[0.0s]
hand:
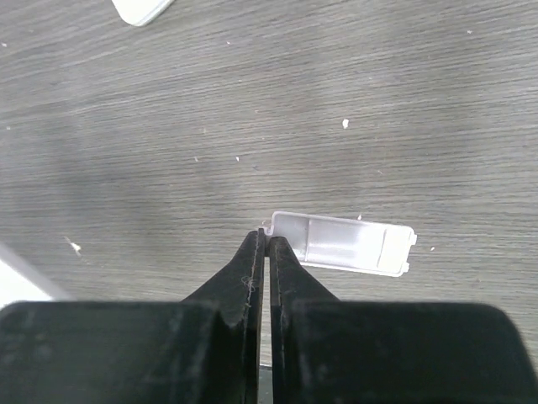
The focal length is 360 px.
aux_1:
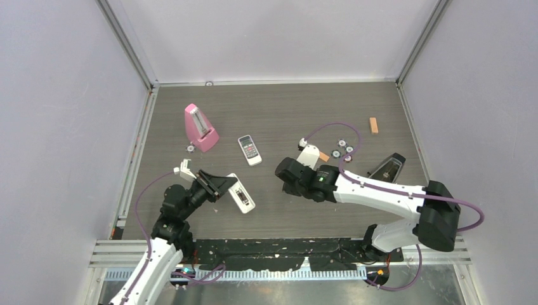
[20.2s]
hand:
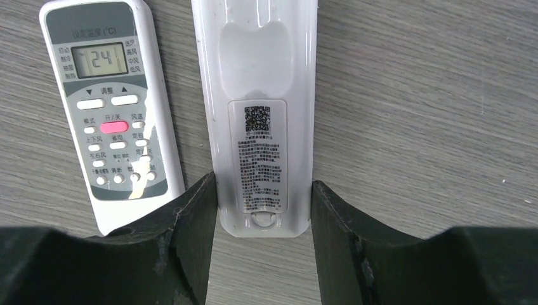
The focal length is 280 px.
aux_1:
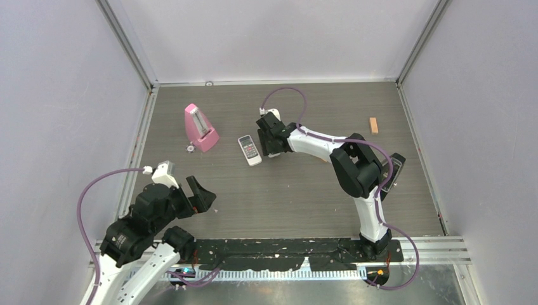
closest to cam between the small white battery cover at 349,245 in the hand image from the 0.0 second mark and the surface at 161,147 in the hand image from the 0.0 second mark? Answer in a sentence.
That would be the small white battery cover at 349,245 in the hand image from the 0.0 second mark.
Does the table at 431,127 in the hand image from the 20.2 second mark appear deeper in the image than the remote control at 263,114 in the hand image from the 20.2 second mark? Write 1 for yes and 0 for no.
1
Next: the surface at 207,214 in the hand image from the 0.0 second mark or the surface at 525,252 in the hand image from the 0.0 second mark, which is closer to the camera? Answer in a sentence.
The surface at 525,252 in the hand image from the 0.0 second mark is the nearer one.
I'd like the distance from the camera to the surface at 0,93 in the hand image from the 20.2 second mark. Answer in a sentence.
The camera is 16.0 cm from the surface at 0,93 in the hand image from the 20.2 second mark.
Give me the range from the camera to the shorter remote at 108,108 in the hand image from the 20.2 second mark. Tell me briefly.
Maybe 14.8 cm.
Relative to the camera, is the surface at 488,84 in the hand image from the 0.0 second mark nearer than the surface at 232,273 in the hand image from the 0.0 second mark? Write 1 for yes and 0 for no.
0
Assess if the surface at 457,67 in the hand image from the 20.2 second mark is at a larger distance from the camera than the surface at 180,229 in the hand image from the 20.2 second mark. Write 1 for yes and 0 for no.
1
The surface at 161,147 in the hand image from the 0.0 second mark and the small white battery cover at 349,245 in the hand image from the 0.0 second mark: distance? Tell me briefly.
About 19.2 cm apart.
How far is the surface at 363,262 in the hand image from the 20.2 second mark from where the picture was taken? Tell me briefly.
The depth is 6.7 cm.
